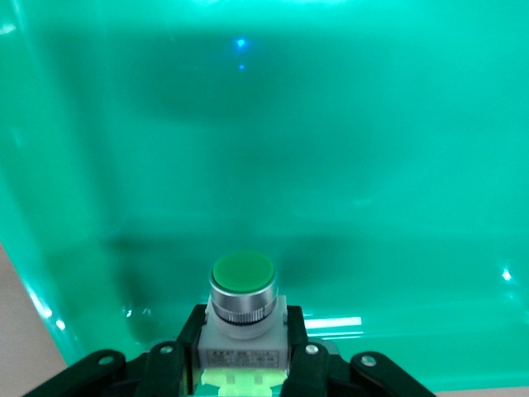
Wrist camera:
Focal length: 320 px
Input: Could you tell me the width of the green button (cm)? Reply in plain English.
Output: That'd be about 2.4 centimetres.
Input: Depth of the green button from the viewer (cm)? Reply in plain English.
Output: The green button sits about 12.6 centimetres away.
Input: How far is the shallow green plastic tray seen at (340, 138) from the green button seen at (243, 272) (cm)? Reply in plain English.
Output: ~7.9 centimetres
